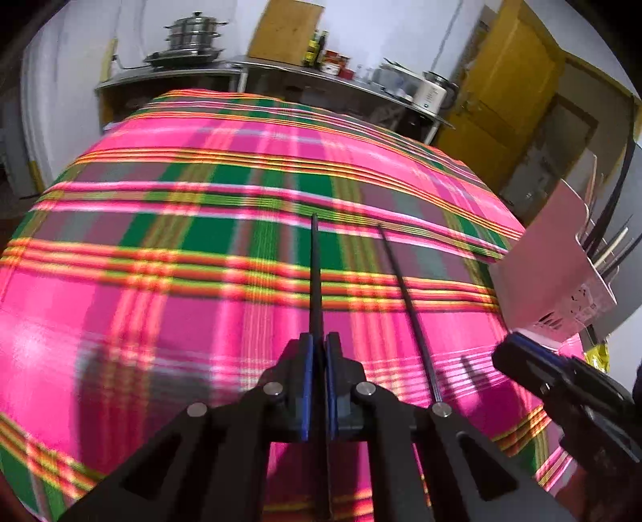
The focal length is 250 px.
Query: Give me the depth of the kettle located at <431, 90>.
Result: 870 millimeters
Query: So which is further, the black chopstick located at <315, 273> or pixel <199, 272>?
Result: the black chopstick located at <315, 273>
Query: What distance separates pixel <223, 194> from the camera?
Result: 177 millimeters
